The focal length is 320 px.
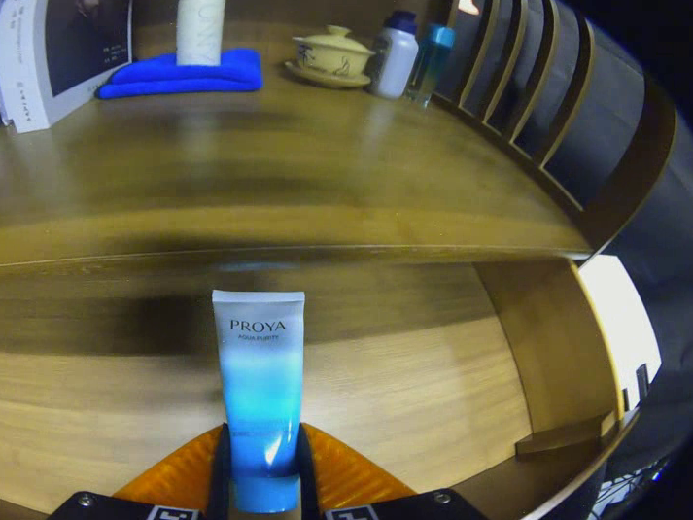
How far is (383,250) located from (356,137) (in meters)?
0.113

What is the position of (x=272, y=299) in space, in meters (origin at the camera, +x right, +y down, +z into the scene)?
(-0.027, 0.017, 0.114)

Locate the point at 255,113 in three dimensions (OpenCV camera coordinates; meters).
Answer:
(-0.055, -0.118, 0.192)

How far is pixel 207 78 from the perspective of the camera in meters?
0.201

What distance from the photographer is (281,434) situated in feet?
0.366

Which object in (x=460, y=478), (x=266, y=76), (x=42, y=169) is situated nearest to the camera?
(x=42, y=169)

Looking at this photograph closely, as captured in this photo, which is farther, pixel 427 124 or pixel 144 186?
pixel 427 124

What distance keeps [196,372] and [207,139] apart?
16.2 cm

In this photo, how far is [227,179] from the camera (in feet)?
0.436

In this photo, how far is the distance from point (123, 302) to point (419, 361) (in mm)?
228

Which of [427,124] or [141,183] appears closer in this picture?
[141,183]

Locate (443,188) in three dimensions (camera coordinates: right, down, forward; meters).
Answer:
(0.061, -0.050, 0.183)

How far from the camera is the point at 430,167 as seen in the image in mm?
199

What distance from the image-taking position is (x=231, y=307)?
0.109 meters

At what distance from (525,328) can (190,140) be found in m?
0.314

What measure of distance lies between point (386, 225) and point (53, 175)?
0.553 feet

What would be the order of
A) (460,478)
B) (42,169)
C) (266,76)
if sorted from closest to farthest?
(42,169)
(460,478)
(266,76)

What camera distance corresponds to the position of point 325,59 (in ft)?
0.796

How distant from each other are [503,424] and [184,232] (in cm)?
29.5

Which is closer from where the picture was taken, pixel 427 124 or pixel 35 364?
pixel 35 364

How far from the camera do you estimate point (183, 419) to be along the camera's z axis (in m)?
0.147

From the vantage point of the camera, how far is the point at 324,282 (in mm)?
253

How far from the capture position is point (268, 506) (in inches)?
3.64
